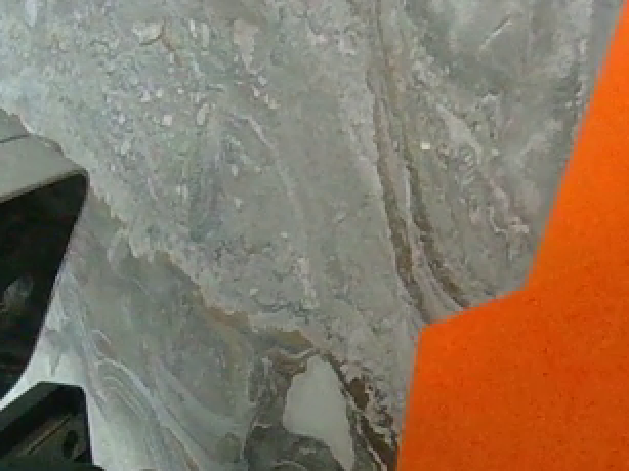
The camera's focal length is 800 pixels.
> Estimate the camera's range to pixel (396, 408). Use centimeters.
Close to 13.2 centimeters.
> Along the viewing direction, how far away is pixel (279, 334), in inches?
I'd say 6.2 inches.
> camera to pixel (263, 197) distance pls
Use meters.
Depth: 0.162 meters.
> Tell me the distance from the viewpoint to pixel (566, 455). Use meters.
Approximately 0.070 meters.
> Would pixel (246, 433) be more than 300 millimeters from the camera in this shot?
no
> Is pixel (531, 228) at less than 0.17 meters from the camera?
yes
